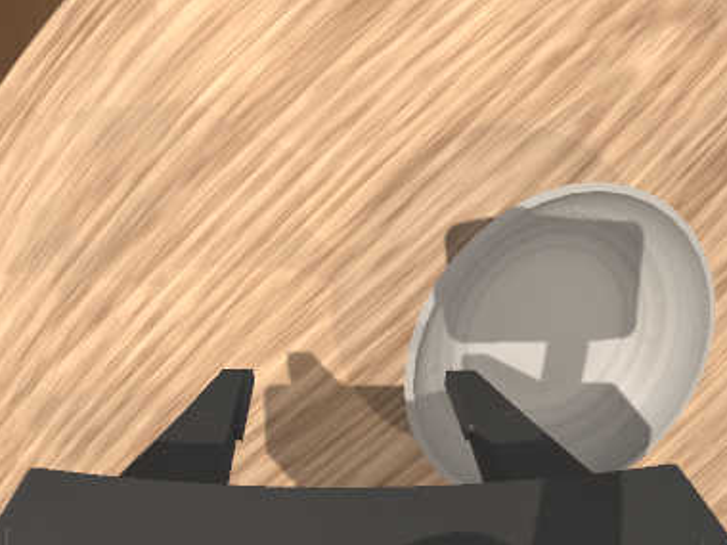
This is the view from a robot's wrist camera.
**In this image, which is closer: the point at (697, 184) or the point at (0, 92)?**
the point at (0, 92)

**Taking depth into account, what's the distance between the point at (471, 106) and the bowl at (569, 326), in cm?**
9 centimeters

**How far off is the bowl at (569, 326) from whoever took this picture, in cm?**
19 centimeters

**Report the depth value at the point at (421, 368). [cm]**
17 centimeters

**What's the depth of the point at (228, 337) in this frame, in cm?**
19 centimeters

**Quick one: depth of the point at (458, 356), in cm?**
19 centimeters

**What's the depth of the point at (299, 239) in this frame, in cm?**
18 centimeters

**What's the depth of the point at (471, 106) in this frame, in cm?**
17 centimeters

